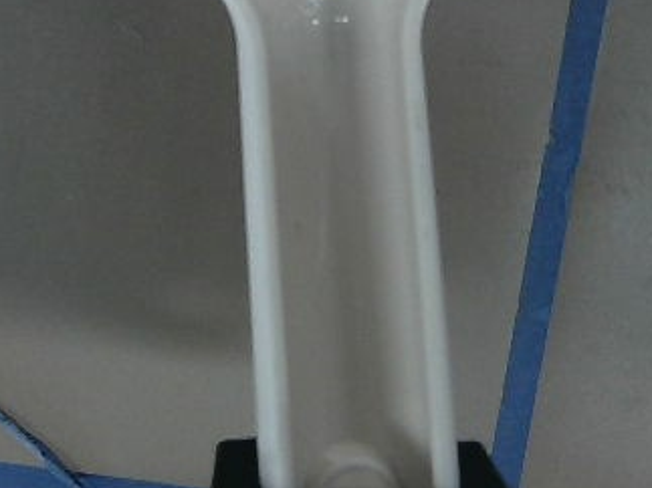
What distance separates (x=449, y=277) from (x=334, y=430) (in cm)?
12.6

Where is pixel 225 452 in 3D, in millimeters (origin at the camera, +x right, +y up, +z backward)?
(-15, -31, -143)

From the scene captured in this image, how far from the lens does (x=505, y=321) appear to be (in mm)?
275

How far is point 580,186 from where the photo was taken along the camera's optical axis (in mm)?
268

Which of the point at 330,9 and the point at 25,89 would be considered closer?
the point at 330,9

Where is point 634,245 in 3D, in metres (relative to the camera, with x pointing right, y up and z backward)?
(0.088, 0.000, -0.272)

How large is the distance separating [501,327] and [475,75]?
0.239ft

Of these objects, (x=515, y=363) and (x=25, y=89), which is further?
(x=515, y=363)

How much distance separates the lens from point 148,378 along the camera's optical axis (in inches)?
10.72

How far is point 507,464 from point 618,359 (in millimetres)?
45

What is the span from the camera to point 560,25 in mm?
259

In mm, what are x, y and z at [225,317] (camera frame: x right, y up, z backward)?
(-29, -21, -270)

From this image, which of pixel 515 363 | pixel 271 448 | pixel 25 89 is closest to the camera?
pixel 271 448

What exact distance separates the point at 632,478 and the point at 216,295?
0.439 feet

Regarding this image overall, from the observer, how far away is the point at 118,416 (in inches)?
10.79

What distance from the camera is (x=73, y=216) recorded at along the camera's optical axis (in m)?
0.262

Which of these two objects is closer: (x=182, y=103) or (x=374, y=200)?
(x=374, y=200)

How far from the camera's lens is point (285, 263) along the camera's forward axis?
0.495ft

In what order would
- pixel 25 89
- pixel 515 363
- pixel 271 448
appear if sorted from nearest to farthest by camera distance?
1. pixel 271 448
2. pixel 25 89
3. pixel 515 363

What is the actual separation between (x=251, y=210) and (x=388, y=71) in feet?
0.107

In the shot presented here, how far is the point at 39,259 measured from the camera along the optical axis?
10.39 inches

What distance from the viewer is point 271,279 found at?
0.480 ft

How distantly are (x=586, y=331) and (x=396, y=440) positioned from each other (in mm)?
144
